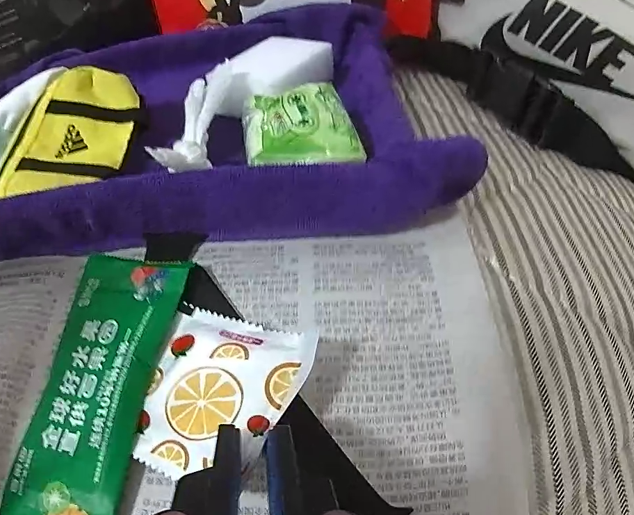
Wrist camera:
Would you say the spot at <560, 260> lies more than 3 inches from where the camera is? yes
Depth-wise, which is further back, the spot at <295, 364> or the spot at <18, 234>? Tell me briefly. The spot at <18, 234> is farther.
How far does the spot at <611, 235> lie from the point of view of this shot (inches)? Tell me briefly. Somewhere near 8.1 inches.
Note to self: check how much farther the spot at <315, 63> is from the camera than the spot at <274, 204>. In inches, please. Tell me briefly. 3.3 inches more distance.
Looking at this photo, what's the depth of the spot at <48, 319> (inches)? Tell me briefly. About 6.6 inches from the camera.
